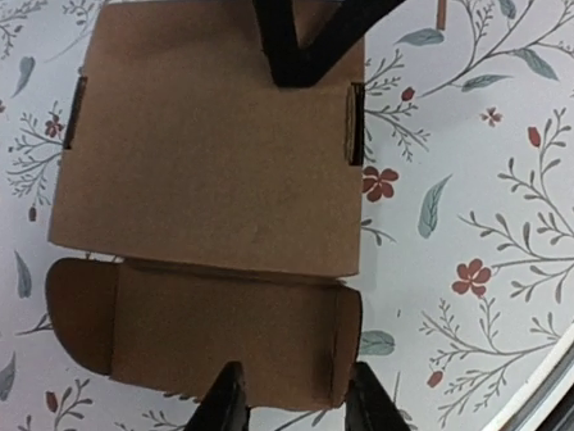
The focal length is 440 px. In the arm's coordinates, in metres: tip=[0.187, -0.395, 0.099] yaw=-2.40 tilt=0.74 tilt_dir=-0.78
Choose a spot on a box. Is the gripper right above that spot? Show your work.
Box: pixel (210, 176)
Going straight down, the gripper lands at: (306, 341)
Offset right in the picture ~ -0.031 m
Offset up in the picture ~ 0.060 m
Picture right, in the arm's axes = (cos(yaw), sin(yaw)) = (cos(-2.40), sin(-2.40)) = (-0.737, -0.675)
Picture up, in the arm's axes = (-sin(yaw), cos(yaw)) = (0.675, -0.737)
Move = offset right * picture right + offset up * picture up = -0.031 * (-0.737, -0.675) + 0.060 * (0.675, -0.737) = (0.063, -0.023) m
Goal = tip + move = (0.187, -0.395) + (0.063, -0.023) = (0.250, -0.418) m
Length of the move = sqrt(0.063**2 + (-0.023)**2) = 0.067 m
Lined up (within 0.02 m)? 0.067 >= 0.02, so no
